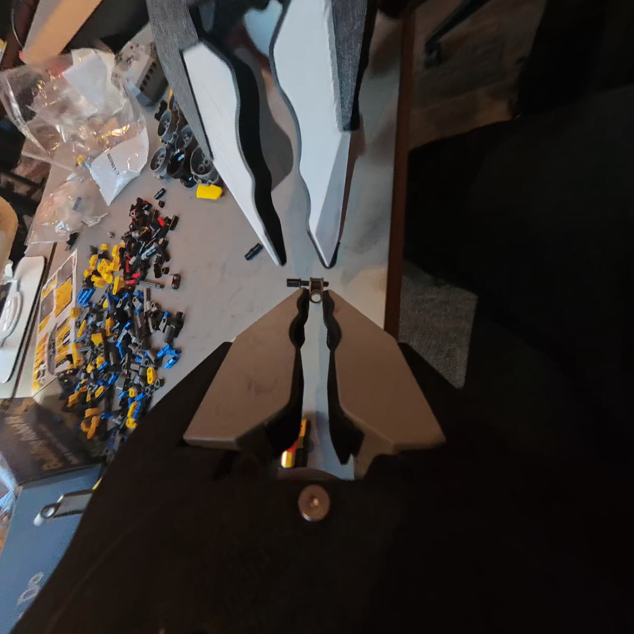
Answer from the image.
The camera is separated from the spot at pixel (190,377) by 8 cm.
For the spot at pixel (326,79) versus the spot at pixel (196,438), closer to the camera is the spot at pixel (196,438).
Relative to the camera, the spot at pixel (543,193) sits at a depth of 20 cm.
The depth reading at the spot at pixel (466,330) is 73 cm.
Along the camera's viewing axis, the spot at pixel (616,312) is 18 cm out.
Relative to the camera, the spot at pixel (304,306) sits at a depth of 12 cm.
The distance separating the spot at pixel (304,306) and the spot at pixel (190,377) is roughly 6 cm.
